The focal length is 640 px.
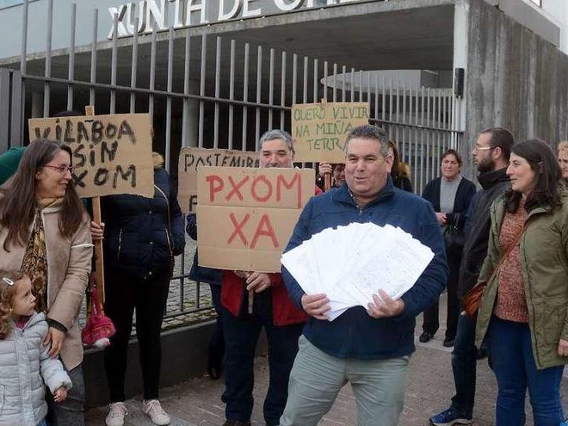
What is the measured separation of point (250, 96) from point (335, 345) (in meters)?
13.7

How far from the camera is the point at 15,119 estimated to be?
390 centimetres

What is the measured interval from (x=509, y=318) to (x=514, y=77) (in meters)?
7.83

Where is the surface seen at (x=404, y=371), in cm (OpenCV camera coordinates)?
(51, 68, 277)

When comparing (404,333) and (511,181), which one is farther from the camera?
(511,181)

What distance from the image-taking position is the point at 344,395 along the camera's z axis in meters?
4.86

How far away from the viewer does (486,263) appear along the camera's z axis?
146 inches

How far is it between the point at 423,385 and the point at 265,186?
251cm

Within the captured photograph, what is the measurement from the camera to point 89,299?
12.1 ft

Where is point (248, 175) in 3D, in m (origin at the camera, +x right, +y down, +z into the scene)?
(-0.20, -0.21, 3.52)

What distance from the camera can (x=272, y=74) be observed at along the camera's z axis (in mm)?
5570

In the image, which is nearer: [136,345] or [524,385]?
[524,385]

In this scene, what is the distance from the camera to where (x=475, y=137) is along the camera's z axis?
9.24m

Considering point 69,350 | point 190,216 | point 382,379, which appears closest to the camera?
point 382,379

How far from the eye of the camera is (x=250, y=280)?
3555 millimetres

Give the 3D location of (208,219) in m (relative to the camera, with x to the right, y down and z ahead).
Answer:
(-0.42, 0.03, 3.62)

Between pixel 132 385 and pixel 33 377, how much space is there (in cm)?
167

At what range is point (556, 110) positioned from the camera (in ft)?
41.5

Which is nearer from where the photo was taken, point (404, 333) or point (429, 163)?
point (404, 333)

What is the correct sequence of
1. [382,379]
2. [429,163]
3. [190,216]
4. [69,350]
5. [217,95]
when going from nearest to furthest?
[382,379]
[69,350]
[190,216]
[217,95]
[429,163]

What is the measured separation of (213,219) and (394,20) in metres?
7.54

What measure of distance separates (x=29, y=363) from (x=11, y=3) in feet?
58.3

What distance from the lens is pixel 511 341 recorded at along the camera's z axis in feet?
11.4
